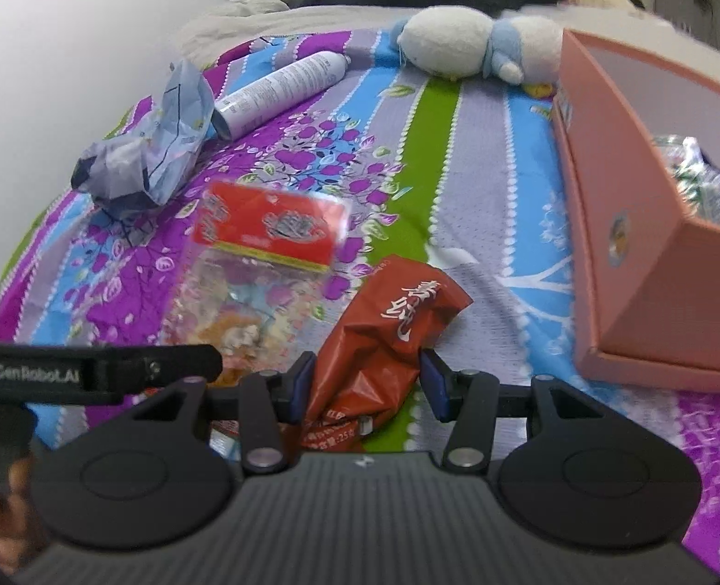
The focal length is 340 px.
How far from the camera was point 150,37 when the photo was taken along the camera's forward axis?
91.5 cm

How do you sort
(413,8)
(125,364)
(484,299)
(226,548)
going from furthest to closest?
(413,8) > (484,299) > (125,364) > (226,548)

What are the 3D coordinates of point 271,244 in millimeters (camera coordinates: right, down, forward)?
(-58, -31, 218)

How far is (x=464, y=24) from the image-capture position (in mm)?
311

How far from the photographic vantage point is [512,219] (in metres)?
0.24

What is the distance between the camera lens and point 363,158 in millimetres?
316

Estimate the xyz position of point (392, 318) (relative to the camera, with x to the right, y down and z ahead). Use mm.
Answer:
(13, 10, 136)

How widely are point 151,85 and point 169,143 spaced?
1.14m

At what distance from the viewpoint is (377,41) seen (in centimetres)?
43.3

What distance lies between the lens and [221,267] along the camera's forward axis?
21.8 centimetres

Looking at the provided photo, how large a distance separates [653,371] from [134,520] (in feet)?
0.69

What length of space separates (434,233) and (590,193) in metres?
0.11

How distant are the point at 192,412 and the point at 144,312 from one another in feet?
0.70

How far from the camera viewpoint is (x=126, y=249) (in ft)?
0.94

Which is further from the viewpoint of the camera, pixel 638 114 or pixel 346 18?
pixel 346 18

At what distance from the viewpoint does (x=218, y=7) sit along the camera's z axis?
1.20 metres

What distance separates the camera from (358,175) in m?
0.30

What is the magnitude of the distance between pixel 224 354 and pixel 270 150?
0.24 metres

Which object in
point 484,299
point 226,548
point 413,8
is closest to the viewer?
point 226,548

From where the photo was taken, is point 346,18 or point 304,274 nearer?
point 304,274

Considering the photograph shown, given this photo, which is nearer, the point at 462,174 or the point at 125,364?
the point at 125,364

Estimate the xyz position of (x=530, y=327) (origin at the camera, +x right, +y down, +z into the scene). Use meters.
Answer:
(0.095, 0.020, 0.176)

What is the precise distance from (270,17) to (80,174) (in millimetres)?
630
